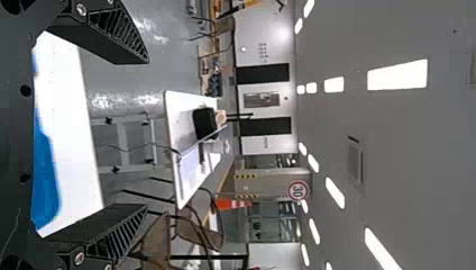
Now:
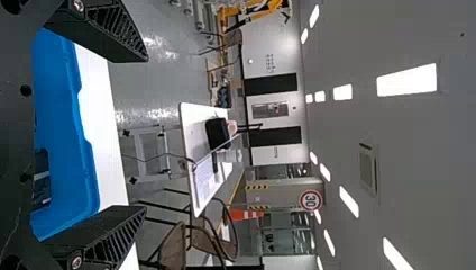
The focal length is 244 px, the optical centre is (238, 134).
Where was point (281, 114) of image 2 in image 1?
[272, 104]
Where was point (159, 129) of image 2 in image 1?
[144, 118]
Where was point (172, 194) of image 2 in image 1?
[158, 183]
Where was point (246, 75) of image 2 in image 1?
[238, 64]
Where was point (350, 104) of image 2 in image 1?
[341, 96]
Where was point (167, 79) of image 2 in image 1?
[156, 65]
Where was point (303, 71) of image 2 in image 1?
[296, 61]
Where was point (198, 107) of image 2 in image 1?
[185, 96]
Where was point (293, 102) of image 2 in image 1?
[285, 93]
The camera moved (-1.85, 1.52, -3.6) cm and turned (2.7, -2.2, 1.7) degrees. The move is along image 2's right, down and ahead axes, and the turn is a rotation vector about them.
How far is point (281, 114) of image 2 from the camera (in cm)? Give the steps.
Same point in image 1: (272, 104)
Lens distortion: small
With the camera's turn undone = (272, 104) rotated by (-2.7, 2.2, -1.7) degrees = (281, 114)
Shift in x = 281 - 281 = 0 px, too small to triangulate
Estimated depth ~ 963.4 cm
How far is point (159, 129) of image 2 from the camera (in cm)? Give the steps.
Same point in image 1: (144, 118)
Lens distortion: small
With the camera's turn undone = (144, 118) rotated by (-2.7, 2.2, -1.7) degrees = (155, 132)
Shift in x = 155 - 159 = -4 px, too small to triangulate
Estimated depth ~ 133.1 cm
